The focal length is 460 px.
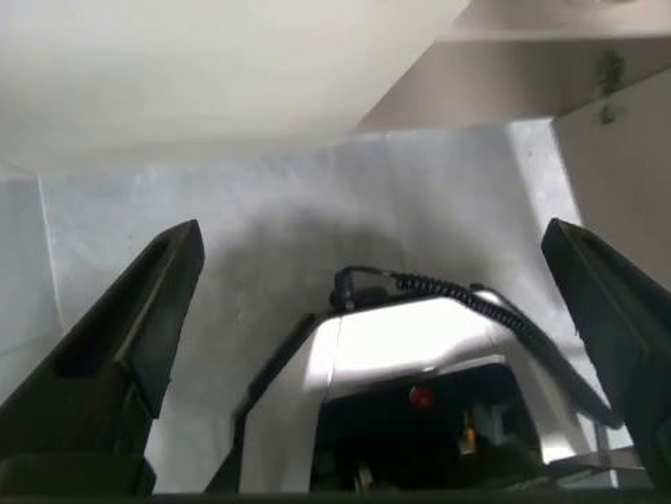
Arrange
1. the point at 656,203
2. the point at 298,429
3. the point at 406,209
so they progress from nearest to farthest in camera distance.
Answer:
the point at 298,429
the point at 656,203
the point at 406,209

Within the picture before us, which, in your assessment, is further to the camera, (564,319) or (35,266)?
(564,319)

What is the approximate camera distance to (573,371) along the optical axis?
608 millimetres

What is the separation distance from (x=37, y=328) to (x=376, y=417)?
475mm

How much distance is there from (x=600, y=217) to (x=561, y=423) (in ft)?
1.20

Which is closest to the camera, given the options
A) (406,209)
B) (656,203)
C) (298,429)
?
(298,429)

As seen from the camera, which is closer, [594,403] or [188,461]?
[594,403]

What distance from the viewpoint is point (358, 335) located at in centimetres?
54.3

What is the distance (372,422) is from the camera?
0.55m

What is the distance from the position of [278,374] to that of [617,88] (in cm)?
64.9

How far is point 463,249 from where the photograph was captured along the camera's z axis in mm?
846

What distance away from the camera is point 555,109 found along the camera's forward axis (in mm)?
758

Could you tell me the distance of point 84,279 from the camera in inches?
27.60

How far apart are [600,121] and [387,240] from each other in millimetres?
396

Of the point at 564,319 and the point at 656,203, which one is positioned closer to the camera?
the point at 656,203

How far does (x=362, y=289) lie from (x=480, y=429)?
249 mm

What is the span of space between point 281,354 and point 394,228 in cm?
35.3

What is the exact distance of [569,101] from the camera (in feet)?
2.43

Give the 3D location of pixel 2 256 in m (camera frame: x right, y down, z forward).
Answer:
(-0.403, 0.006, 0.553)

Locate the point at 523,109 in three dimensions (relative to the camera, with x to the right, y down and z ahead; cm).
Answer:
(31.1, -23.4, 74.7)

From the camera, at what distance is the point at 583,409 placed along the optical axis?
615mm

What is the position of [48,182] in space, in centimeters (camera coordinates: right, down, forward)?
(-42.9, -10.3, 68.4)

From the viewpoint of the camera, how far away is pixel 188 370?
0.74 meters
